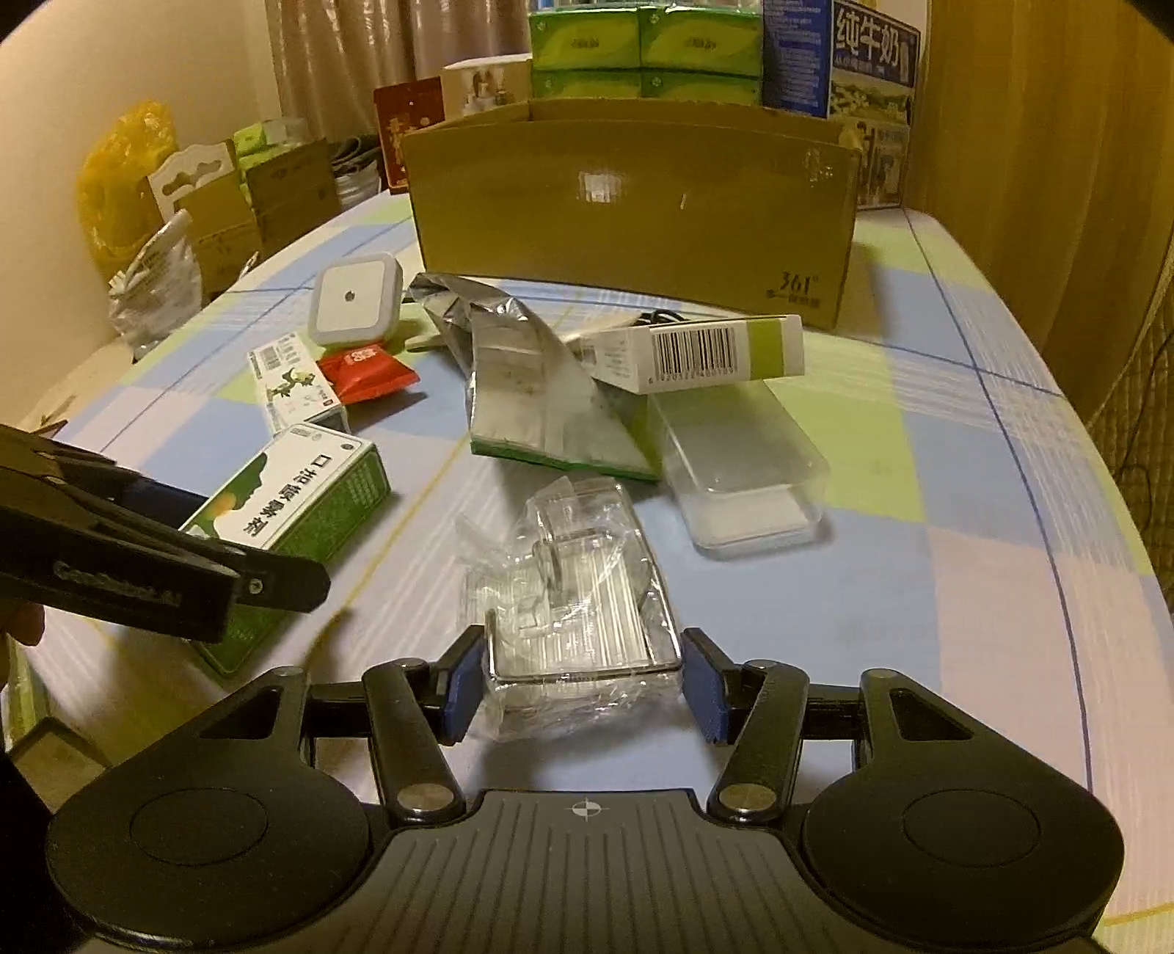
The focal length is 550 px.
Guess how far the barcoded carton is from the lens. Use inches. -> 7.6 inches.
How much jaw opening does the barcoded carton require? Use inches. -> 1.0 inches.
